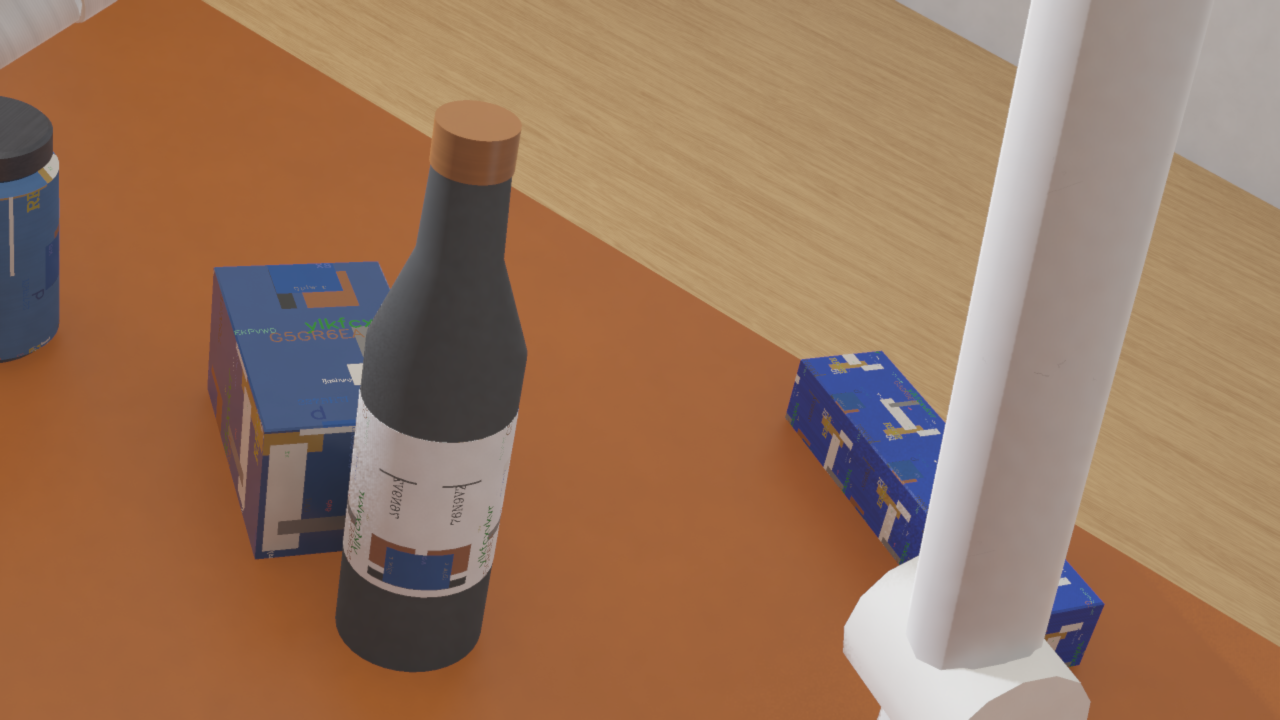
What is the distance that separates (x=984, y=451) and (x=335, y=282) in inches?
15.06

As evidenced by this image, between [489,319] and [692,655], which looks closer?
[489,319]

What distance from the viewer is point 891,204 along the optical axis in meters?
2.869

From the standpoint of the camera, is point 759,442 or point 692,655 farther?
point 759,442

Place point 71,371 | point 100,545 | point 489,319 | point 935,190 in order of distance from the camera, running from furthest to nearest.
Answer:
point 935,190 → point 71,371 → point 100,545 → point 489,319

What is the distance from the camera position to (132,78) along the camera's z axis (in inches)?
43.31

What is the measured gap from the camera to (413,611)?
0.707 m

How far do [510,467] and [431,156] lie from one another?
25.2 cm

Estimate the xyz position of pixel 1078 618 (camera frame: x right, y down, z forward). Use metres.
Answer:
(0.187, 0.110, 0.778)

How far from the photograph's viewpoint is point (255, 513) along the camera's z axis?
755mm

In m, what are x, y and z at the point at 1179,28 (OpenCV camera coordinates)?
(0.133, -0.082, 0.449)

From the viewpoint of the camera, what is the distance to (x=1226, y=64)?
3.110m

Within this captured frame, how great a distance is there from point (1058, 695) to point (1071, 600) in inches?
7.84

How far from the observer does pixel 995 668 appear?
0.577 m

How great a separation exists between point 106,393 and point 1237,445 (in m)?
1.931

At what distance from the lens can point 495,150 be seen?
61.5 cm

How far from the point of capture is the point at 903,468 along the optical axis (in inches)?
32.91
